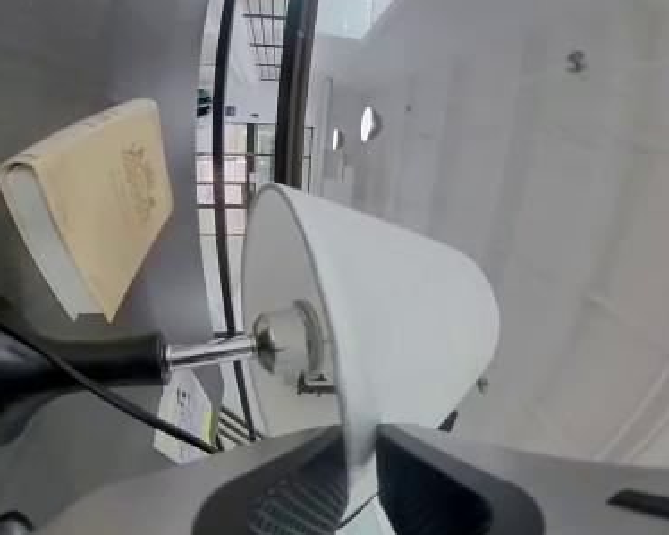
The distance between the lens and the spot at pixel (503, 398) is 2.62 metres.
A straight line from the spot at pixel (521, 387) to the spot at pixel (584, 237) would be 1.71 metres long.
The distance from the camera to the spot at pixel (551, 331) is 2.13 metres.
